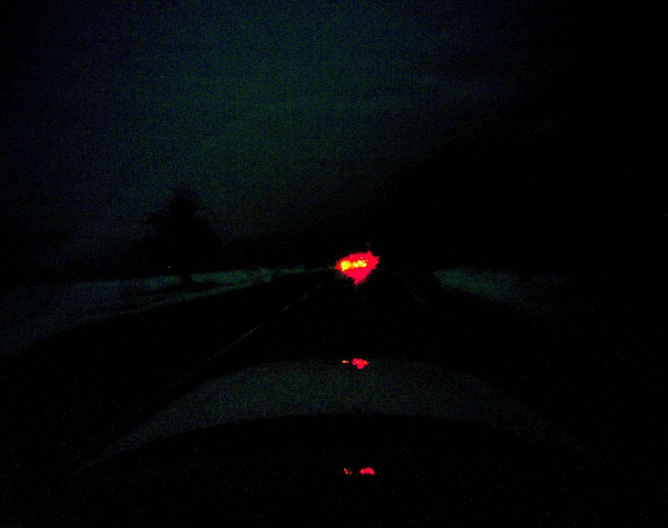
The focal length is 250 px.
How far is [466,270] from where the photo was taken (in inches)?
940

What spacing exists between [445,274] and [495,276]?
7682mm

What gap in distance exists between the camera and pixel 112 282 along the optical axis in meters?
7.72

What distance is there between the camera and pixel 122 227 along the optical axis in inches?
307

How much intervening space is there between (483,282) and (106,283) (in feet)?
54.4

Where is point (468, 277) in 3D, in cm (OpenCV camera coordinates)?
(940, 107, 1808)

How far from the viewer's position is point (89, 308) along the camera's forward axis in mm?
9095

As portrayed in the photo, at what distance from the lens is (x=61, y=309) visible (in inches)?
348

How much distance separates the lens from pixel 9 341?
4476 millimetres

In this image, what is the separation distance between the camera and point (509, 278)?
1409 centimetres

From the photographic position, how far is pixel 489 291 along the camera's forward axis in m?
12.5

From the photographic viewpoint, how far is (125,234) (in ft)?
25.9

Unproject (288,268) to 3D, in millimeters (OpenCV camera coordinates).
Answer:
(-6860, 778, 34327)

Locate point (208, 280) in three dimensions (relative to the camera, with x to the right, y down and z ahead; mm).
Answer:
(-10658, 1421, 20500)
